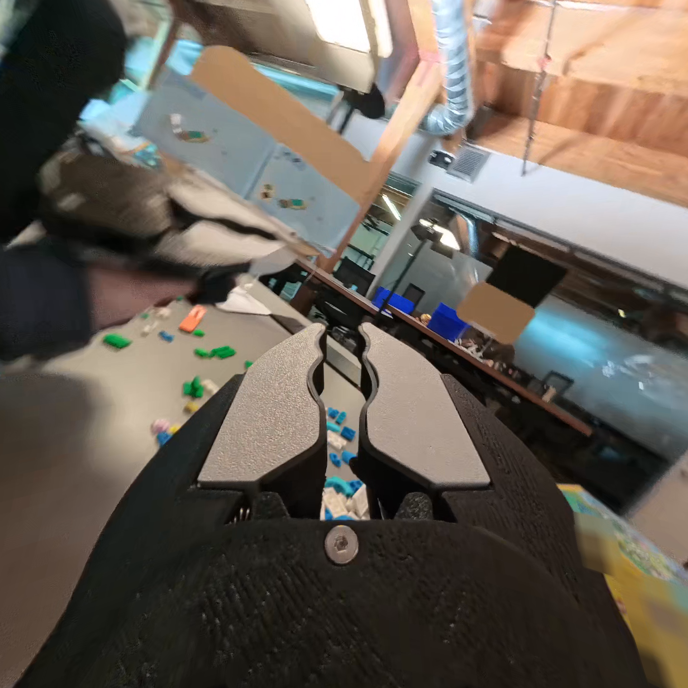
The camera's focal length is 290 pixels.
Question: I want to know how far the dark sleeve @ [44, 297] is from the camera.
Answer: 145 mm

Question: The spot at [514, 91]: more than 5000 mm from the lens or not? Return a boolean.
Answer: False

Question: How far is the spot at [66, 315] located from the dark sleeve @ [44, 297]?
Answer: 11 mm

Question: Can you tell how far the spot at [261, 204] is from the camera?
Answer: 525 mm

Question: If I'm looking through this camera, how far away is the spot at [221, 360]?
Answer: 338 mm

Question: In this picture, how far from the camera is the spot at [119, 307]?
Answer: 169 mm

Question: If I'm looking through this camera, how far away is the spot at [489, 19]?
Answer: 2470 mm

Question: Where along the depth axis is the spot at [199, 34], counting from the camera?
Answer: 4842 mm

